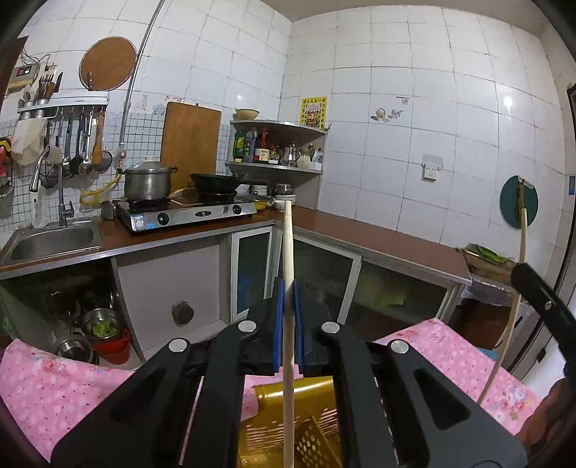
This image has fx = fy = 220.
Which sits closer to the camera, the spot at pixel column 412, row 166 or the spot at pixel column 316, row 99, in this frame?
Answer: spot at pixel column 412, row 166
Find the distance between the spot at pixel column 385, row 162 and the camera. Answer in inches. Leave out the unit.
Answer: 55.0
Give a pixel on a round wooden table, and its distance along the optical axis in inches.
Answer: round wooden table not visible
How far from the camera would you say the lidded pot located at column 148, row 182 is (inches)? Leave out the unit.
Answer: 32.6
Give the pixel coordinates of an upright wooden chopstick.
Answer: column 288, row 252
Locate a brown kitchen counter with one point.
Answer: column 378, row 236
